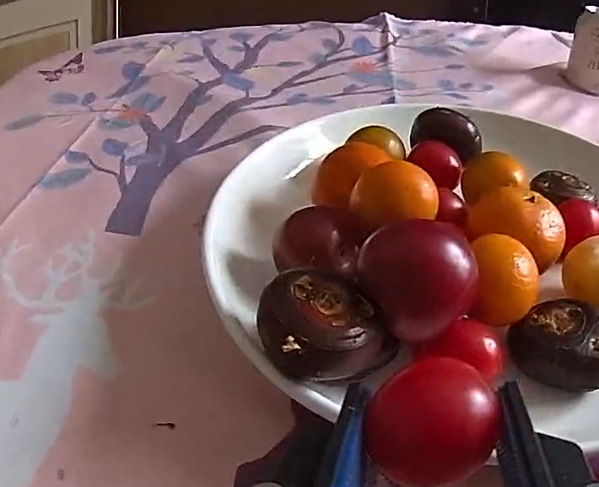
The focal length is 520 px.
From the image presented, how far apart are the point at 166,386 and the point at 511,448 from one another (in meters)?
0.150

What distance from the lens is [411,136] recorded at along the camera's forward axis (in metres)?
0.299

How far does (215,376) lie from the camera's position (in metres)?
0.208

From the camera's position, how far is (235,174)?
0.260 meters

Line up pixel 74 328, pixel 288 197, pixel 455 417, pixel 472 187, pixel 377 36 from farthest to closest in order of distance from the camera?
pixel 377 36, pixel 288 197, pixel 472 187, pixel 74 328, pixel 455 417

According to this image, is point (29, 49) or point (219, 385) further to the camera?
point (29, 49)

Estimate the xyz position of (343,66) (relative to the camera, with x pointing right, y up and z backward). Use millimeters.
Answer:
(38, 177, -500)

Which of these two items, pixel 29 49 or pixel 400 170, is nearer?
pixel 400 170

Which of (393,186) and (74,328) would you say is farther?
(74,328)

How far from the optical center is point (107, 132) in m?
0.400

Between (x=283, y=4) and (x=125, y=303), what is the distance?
1060mm

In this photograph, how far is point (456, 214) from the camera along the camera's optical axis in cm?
23.3

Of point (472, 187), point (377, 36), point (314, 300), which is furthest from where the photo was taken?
point (377, 36)

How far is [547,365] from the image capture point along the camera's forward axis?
172mm

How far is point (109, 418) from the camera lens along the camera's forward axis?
0.192 m

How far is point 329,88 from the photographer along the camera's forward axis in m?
0.458

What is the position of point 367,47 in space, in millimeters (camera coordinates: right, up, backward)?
(66, 213, -535)

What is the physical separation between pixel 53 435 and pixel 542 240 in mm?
224

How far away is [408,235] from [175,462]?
0.118m

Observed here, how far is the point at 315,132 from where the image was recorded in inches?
11.98

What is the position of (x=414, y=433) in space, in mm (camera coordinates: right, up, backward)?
(23, -40, -103)

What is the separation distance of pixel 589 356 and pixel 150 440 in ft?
0.556

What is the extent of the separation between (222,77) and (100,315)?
1.041ft
